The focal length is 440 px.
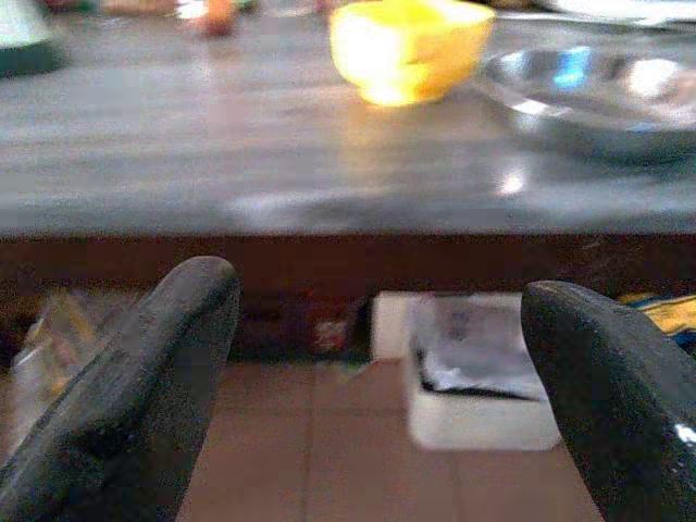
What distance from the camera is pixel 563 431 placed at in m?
0.08

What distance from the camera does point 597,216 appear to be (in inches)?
8.97

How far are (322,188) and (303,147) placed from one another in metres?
0.05

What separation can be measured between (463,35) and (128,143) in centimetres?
22.2

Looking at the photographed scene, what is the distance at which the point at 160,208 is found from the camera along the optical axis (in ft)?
0.70

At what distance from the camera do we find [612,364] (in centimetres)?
7.0

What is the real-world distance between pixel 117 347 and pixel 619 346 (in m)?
0.08

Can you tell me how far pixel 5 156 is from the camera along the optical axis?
0.24m

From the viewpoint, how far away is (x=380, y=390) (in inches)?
38.14

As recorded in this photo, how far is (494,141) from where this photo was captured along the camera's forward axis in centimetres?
27.5

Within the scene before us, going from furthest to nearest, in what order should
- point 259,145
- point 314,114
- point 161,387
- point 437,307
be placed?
point 437,307, point 314,114, point 259,145, point 161,387

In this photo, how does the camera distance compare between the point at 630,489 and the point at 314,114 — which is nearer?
the point at 630,489

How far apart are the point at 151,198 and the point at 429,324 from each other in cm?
64.0

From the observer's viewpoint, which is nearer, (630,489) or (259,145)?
(630,489)

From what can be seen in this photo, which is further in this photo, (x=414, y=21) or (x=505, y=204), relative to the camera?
(x=414, y=21)

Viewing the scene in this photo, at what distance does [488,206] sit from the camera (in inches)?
8.79

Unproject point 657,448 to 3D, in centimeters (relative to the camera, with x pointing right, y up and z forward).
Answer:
(4.2, -2.7, 6.1)

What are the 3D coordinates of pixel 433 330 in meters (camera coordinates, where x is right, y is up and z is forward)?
(0.143, -0.131, 0.783)

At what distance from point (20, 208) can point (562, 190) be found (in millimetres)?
275

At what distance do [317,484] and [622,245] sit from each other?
761 mm

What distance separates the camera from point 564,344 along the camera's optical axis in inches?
3.31

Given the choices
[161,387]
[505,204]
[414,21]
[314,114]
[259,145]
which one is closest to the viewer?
[161,387]

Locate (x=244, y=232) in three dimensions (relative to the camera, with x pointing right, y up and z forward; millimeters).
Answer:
(-55, 12, 222)
